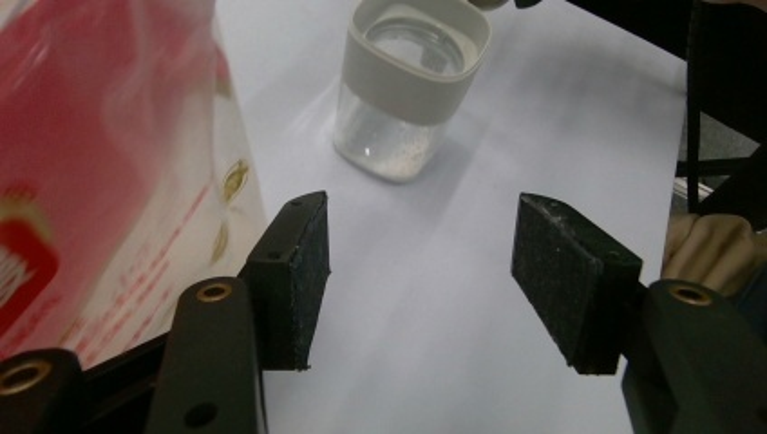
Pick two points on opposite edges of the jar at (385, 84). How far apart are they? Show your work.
Real span ~ 7.2 cm
Opposite edges: (340, 78), (463, 96)
Span in pixels = sqrt((463 - 340)**2 + (96 - 78)**2) = 124 px
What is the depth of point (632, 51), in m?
0.418
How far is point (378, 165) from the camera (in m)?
0.271
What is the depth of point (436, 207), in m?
0.286
